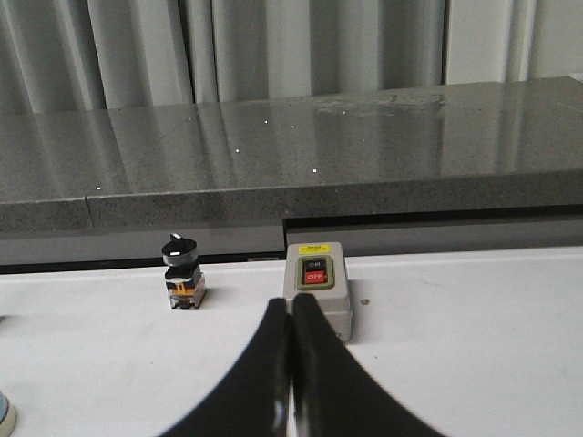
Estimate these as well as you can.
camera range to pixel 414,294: 18 in.
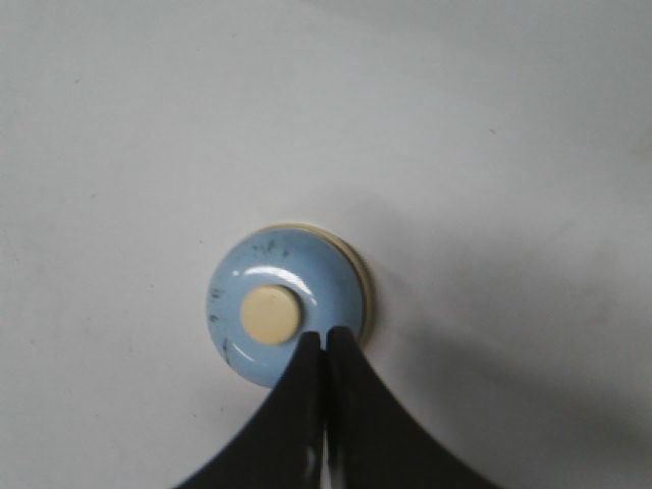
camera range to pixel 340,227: 8 in.
